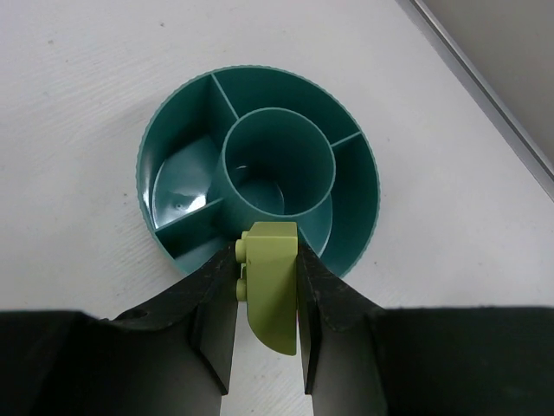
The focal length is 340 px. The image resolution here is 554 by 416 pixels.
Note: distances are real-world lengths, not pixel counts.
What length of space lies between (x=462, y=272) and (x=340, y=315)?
12.55 inches

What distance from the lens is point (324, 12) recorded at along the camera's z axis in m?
0.37

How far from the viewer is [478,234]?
354 millimetres

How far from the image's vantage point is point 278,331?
0.433 feet

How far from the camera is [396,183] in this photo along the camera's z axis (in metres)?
0.34

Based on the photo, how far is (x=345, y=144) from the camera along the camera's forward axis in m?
0.23

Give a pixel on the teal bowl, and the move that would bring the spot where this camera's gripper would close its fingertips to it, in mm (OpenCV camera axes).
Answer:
(149, 147), offset (-70, -54, 48)

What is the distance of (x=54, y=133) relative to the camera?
0.26 metres

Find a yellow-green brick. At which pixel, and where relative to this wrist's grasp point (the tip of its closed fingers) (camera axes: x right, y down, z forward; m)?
(273, 300), offset (0.003, 0.017, -0.020)

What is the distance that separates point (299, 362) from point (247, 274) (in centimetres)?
17.6

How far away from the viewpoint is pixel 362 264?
309 mm

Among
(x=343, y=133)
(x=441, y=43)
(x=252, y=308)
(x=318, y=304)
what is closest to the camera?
(x=318, y=304)

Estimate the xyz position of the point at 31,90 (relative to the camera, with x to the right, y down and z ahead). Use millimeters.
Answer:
(-195, -96, 263)

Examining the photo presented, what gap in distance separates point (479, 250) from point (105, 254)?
1.156ft

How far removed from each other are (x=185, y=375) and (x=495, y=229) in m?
0.39

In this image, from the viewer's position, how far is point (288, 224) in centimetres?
15.3

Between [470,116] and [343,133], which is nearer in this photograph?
[343,133]

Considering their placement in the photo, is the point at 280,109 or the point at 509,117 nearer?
the point at 280,109

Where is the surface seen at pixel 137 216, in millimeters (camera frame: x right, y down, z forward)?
(-111, 3, 264)
